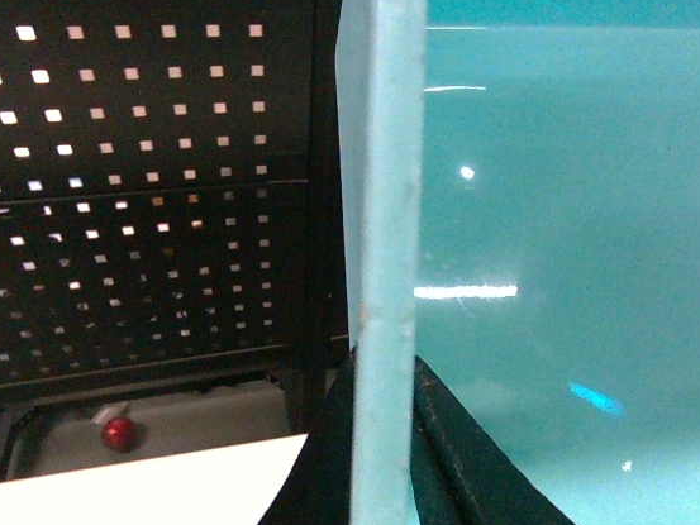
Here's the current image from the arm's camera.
Question: Let me know the depth of the spot at x=4, y=110. Reply in plain English.
Answer: The camera is separated from the spot at x=4, y=110 by 433 millimeters.

Question: How long would a straight line from the spot at x=161, y=30 to the spot at x=647, y=316 be? Reply in plain English.
Answer: The distance of the spot at x=161, y=30 from the spot at x=647, y=316 is about 412 millimeters.

Question: Work out how far the spot at x=133, y=362 is from the spot at x=410, y=105. Reply in plain English.
Answer: Straight-line distance, the spot at x=133, y=362 to the spot at x=410, y=105: 727 millimeters.

Question: quick q: the spot at x=647, y=316 farther from cam than the spot at x=305, y=506?
Answer: Yes

Question: please estimate depth for the spot at x=133, y=362
Reply in plain English.
Answer: The z-distance from the camera to the spot at x=133, y=362 is 701 millimeters.

Question: What's the z-distance of the spot at x=161, y=30 from the camera? Reply in plain English.
Answer: Looking through the camera, the spot at x=161, y=30 is about 417 millimeters away.

Question: So how far is the spot at x=441, y=445 from the spot at x=305, y=506? Reply in plain English.
Answer: The straight-line distance between the spot at x=441, y=445 and the spot at x=305, y=506 is 23 millimeters.

